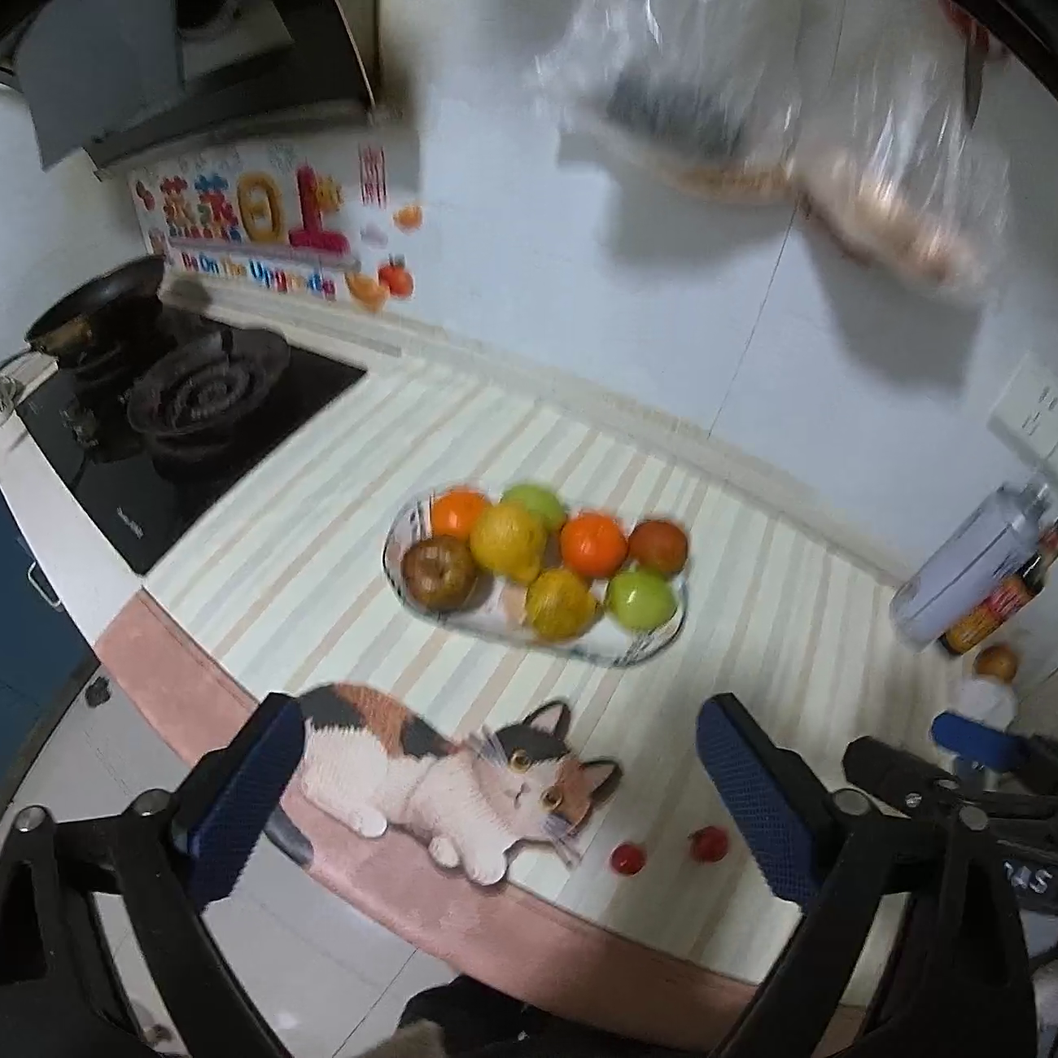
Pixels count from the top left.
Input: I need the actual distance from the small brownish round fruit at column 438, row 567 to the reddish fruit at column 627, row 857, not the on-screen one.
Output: My estimate is 0.268 metres.
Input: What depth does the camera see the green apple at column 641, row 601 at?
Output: Estimated at 0.397 metres.
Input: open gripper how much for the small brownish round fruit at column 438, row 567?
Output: It measures about 0.057 metres.
